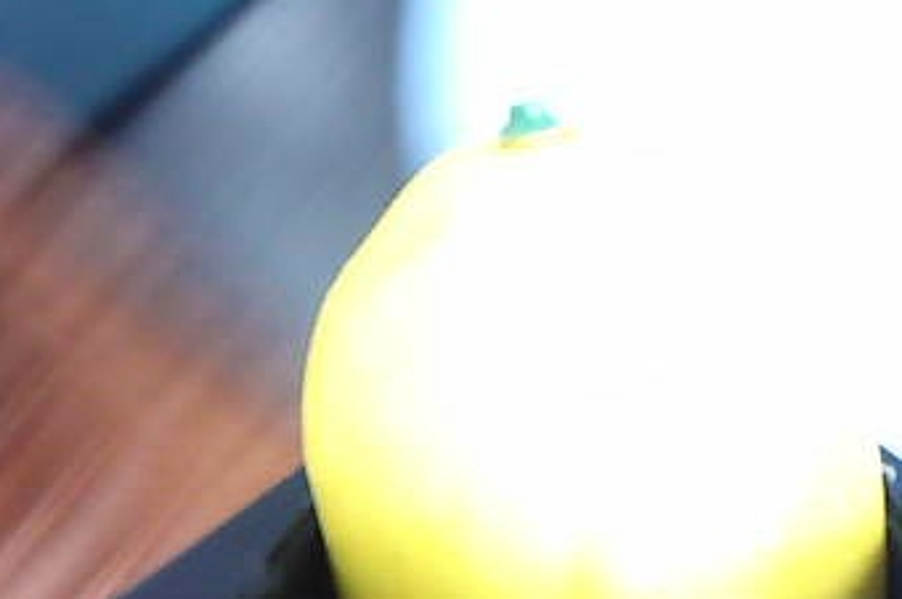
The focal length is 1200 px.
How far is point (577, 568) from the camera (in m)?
0.094
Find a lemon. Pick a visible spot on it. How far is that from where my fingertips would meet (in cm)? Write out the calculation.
Where the fingertips would meet: at (603, 478), depth ≈ 13.3 cm
Lemon: at (598, 512), depth ≈ 9.4 cm
Ahead = object depth - fingertip depth = 9.4 - 13.3 = -3.9 cm
Right of the fingertips ≈ 0.0 cm
Down from the fingertips ≈ -0.5 cm
Total distance = √(ahead² + right² + down²) = √((-3.9)² + 0.0² + (-0.5)²) = 3.9 cm
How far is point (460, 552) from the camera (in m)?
0.097
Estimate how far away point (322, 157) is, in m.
0.341
